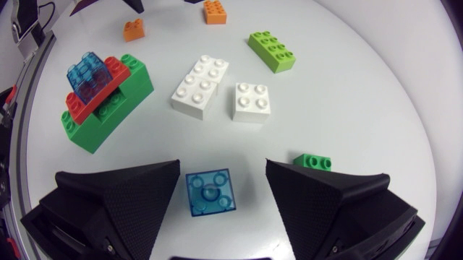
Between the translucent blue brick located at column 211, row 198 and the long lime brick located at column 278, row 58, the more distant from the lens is the long lime brick.
